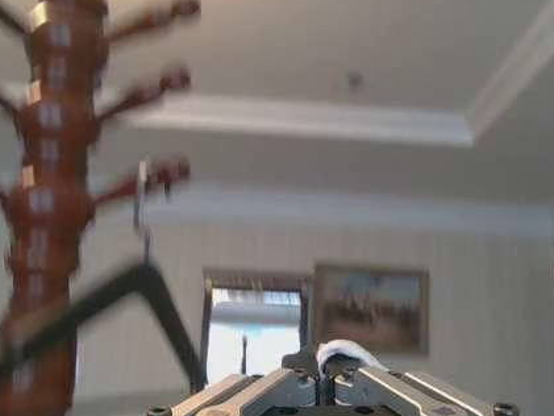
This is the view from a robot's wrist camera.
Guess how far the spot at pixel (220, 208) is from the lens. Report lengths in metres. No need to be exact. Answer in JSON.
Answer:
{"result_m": 3.73}
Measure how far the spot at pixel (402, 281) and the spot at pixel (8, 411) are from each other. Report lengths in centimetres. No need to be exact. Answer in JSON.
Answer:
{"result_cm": 337}
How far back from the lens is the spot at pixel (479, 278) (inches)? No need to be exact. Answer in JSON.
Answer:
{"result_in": 144}
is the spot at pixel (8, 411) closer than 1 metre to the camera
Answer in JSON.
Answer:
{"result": true}
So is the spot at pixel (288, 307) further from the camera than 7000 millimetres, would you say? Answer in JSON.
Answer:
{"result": false}
